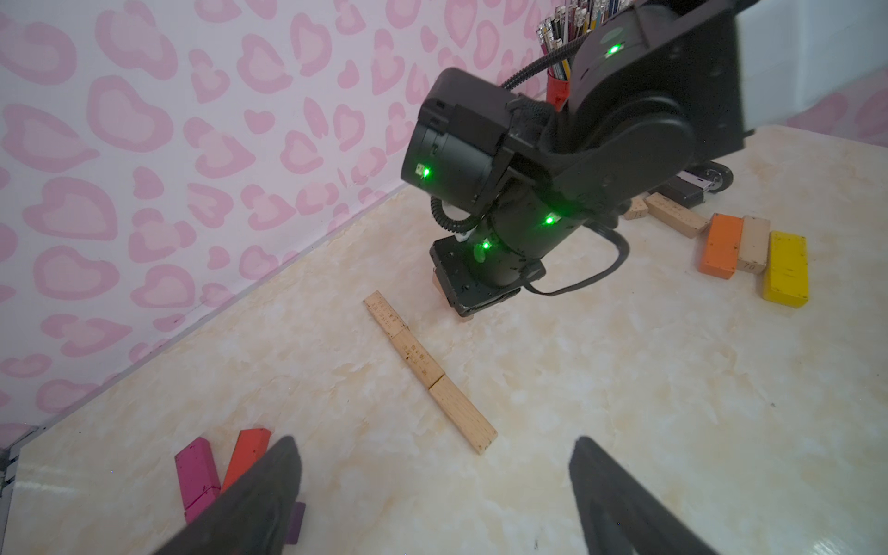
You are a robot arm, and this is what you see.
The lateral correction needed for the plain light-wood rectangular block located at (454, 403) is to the right.
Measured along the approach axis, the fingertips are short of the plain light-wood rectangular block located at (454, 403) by 0.165 m.
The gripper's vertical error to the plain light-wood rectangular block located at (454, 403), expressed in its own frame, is 0.164 m down.
